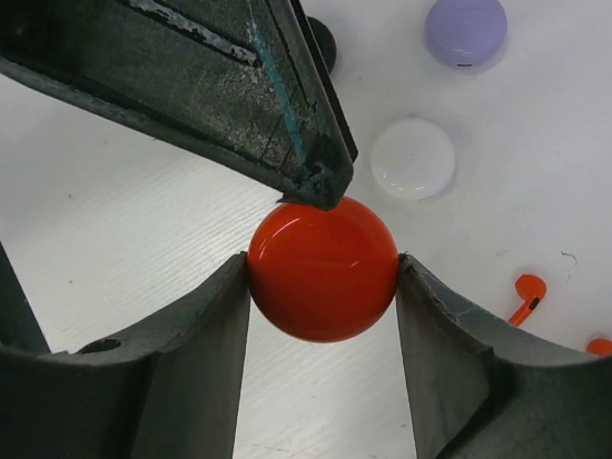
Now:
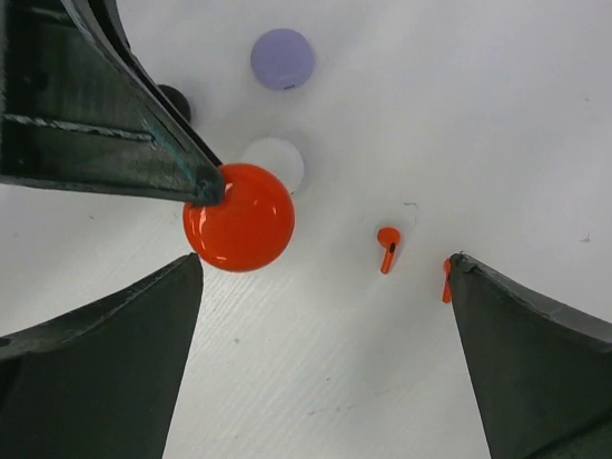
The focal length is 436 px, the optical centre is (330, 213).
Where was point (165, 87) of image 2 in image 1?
[313, 18]
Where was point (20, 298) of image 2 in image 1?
[96, 213]
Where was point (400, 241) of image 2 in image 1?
[543, 297]
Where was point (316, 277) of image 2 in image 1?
hidden
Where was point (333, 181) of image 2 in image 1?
[482, 196]
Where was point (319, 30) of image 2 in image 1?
[521, 4]
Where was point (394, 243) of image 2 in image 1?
[537, 299]
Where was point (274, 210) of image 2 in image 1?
moved
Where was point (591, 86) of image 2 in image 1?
out of view
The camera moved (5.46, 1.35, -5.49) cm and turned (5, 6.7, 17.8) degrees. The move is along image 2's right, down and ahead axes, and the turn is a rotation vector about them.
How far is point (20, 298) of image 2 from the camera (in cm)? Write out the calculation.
In image 1: (96, 213)
Lens distortion: small
With the camera's turn undone = (96, 213) rotated by (-5, -6.7, -17.8) degrees = (42, 338)
Parallax in y = 338 − 298 = 40 px
Pixels from centre = 338 − 213 = 125 px
Depth = (focal length × move down − pixels from centre × move ahead) ÷ parallax = (436 × 1.35 − 125 × (-5.49)) ÷ 40 = (588.6 − (-686.25)) ÷ 40 = 1274.85 ÷ 40 = 31.9 cm
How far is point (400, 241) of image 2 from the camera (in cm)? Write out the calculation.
In image 1: (543, 297)
Lens distortion: small
With the camera's turn undone = (543, 297) rotated by (-5, -6.7, -17.8) degrees = (506, 272)
Parallax in x = 506 − 400 = 106 px
Pixels from centre = 506 − 330 = 176 px
Depth = (focal length × move right − pixels from centre × move ahead) ÷ parallax = (436 × 5.46 − 176 × (-5.49)) ÷ 106 = (2380.56 − (-966.24)) ÷ 106 = 3346.8 ÷ 106 = 31.6 cm
